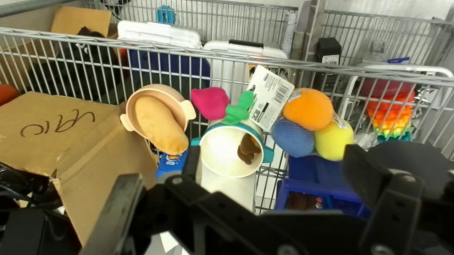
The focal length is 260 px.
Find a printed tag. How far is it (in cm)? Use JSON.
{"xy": [271, 89], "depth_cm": 45.2}
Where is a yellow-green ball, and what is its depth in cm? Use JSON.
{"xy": [333, 136], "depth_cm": 44.6}
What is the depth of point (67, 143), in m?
0.44
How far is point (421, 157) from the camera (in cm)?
44.0
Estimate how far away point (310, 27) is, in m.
0.89
